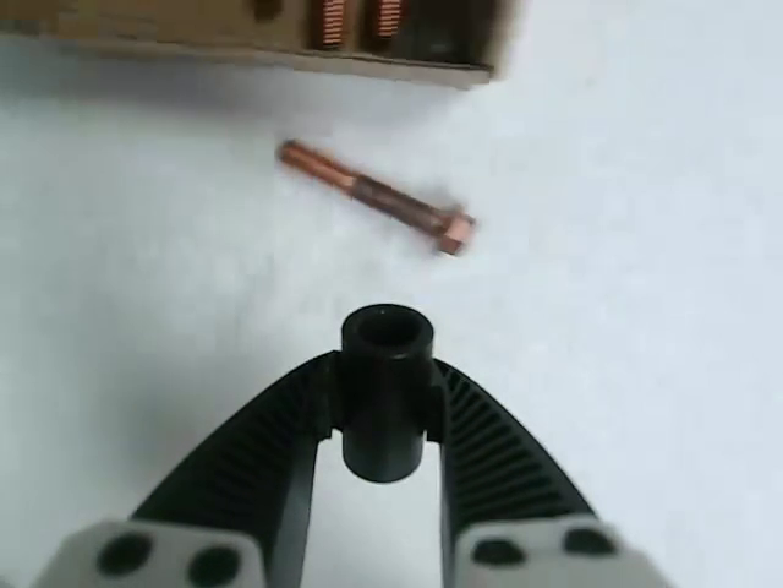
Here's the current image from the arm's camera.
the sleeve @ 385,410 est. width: 2 centimetres
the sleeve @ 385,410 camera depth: 12 centimetres
